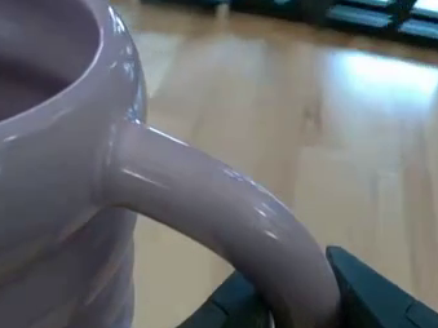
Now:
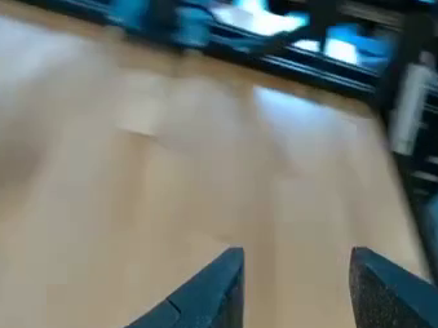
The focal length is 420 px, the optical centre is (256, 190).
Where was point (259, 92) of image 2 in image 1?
[300, 47]
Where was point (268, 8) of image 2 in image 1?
out of view
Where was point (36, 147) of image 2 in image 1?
hidden
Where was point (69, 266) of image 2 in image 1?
hidden
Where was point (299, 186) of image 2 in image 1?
[336, 159]
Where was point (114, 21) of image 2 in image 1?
out of view
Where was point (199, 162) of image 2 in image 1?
[202, 129]
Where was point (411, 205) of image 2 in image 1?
out of view
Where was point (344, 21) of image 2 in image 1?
out of view
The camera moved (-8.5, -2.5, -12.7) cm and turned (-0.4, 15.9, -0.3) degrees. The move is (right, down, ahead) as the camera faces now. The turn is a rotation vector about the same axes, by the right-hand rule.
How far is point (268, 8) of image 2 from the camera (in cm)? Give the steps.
Match in image 1: out of view, so can't triangulate
Depth ~ 34.7 cm
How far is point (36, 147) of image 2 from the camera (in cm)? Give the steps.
Match in image 1: hidden, so can't triangulate
Depth ~ 41.2 cm
